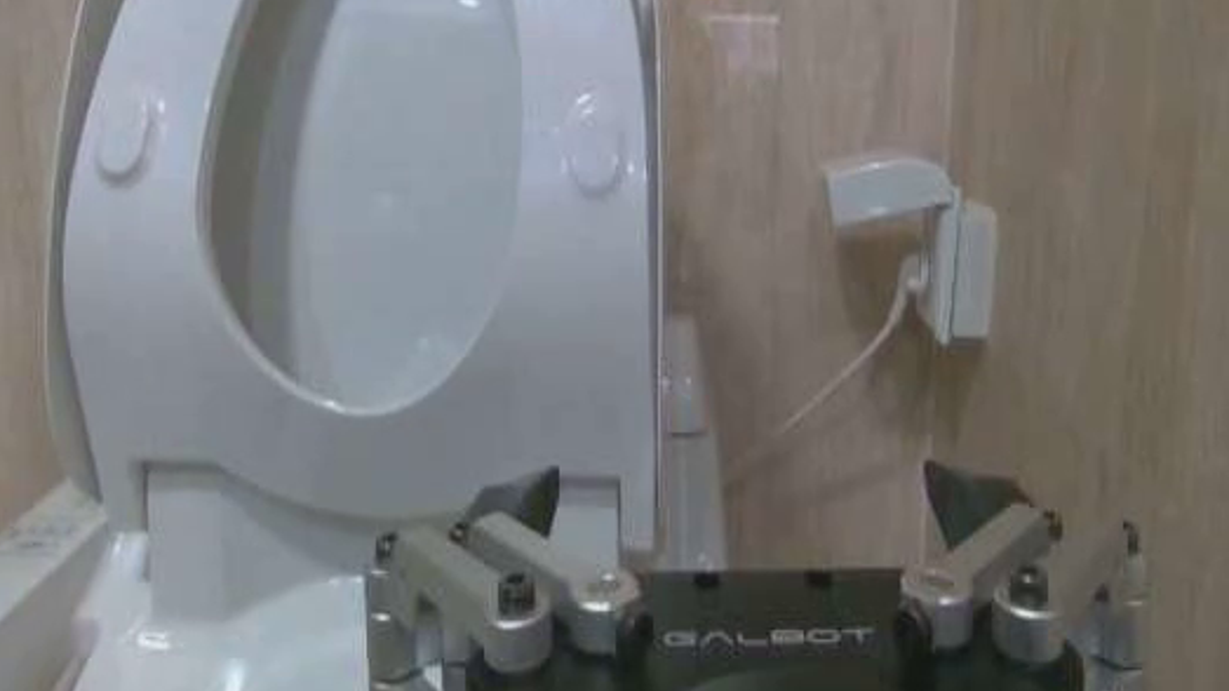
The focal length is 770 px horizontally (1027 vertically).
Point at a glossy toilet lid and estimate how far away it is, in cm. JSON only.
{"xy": [351, 273], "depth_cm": 54.1}
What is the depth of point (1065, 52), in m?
0.582
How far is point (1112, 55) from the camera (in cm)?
51.6
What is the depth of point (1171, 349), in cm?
44.2
